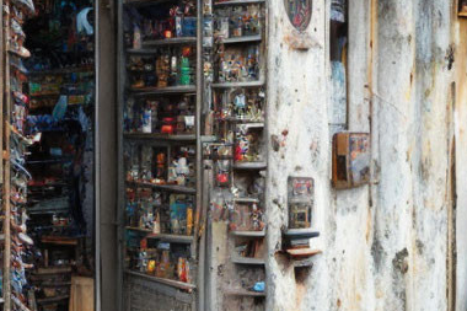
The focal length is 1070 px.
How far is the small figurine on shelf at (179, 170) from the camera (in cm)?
671.1
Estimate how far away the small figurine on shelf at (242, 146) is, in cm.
650.0
